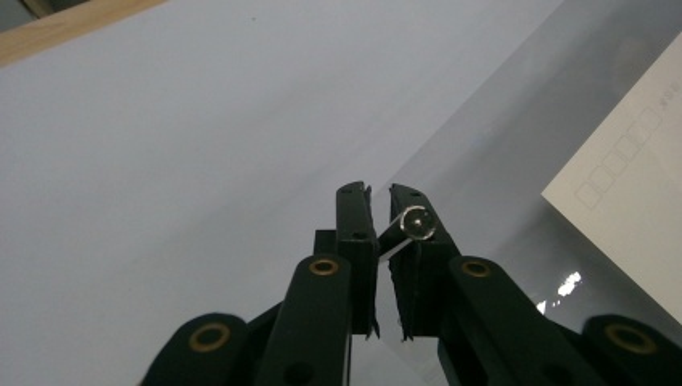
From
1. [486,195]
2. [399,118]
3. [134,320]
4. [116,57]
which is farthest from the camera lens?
[116,57]

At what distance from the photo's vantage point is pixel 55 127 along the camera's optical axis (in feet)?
0.712

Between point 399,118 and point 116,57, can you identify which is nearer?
point 399,118

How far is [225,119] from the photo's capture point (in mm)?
218

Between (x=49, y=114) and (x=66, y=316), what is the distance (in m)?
0.134

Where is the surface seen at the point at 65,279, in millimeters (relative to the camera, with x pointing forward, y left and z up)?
(175, 139, -44)

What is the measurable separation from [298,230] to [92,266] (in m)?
0.107

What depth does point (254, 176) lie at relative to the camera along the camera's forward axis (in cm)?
20.0

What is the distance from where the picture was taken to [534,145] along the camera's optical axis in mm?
207

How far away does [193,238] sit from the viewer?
0.183 metres

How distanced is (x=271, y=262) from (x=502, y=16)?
0.796 ft

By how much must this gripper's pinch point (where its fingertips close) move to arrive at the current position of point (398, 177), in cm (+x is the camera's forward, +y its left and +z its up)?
(8.5, -2.2, 1.5)

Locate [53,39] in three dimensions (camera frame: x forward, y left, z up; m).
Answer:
(0.255, 0.211, 0.113)

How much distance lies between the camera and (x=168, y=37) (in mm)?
252

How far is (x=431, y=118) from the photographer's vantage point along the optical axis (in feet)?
0.711

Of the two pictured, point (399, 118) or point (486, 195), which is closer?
point (486, 195)

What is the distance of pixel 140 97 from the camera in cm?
22.7

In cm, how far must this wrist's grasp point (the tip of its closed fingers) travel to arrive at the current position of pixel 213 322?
6.4

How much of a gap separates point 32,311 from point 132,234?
0.055 m

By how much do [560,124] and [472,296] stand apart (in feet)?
0.646

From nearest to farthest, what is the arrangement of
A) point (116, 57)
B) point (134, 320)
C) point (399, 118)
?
point (134, 320) → point (399, 118) → point (116, 57)

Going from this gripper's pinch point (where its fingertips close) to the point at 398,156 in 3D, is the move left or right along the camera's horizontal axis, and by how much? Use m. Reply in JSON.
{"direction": "right", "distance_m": 0.023}

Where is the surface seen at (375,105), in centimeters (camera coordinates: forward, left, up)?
(22.2, -2.3, 5.5)

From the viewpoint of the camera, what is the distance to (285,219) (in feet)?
0.616

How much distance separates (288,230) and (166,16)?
0.201 meters

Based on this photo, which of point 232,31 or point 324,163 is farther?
point 232,31

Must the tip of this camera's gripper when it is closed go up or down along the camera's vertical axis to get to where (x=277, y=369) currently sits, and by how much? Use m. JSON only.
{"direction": "down", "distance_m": 0.019}
